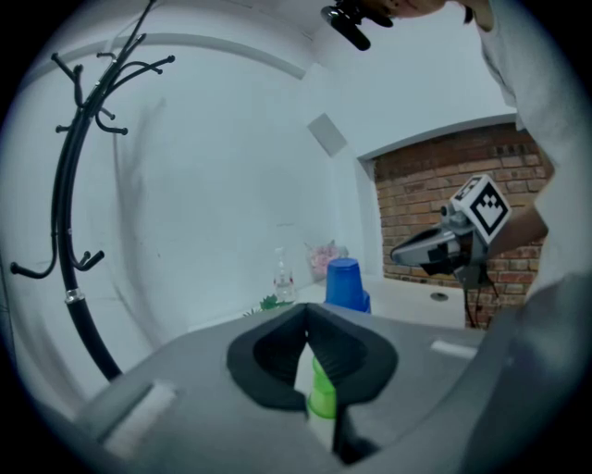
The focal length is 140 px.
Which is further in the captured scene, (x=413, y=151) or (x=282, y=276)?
(x=413, y=151)

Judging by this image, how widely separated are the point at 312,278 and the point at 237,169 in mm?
584

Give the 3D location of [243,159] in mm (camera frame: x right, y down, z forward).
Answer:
(-228, -298, 494)

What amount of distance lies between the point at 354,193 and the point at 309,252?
405 mm

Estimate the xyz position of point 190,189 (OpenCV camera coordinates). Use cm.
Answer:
(-37.0, -15.1, 38.2)

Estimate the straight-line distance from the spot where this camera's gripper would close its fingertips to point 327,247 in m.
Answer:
0.45

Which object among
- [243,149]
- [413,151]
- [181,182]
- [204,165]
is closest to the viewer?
[181,182]

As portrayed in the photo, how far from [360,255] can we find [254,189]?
613 mm

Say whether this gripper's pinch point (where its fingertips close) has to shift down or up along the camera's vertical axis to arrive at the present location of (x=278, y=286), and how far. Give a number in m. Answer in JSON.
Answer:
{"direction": "down", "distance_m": 0.107}

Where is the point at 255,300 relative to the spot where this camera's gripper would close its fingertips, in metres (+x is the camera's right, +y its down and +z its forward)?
(-0.184, 0.205, 0.390)

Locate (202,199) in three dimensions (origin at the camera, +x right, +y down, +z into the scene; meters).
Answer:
(-0.334, -0.118, 0.407)

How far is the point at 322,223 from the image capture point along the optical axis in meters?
0.72

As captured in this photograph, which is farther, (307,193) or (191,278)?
(307,193)

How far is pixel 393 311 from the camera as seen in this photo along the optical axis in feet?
1.17

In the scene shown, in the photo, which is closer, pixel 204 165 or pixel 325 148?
pixel 204 165

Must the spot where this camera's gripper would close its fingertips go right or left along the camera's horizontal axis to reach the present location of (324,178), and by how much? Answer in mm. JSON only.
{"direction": "right", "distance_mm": 125}

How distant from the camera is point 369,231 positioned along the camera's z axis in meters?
0.73

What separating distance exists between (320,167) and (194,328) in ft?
3.05

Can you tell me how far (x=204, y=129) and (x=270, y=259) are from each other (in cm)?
58.3

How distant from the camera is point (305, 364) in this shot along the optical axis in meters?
0.24

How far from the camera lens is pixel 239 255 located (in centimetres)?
47.7

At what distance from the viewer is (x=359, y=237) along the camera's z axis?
70.8 centimetres

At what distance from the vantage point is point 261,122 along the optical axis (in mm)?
535

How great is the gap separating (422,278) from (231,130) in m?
1.19

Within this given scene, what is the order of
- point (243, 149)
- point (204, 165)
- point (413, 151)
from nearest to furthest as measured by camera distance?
point (204, 165), point (243, 149), point (413, 151)

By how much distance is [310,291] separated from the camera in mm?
592

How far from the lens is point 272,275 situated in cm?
54.9
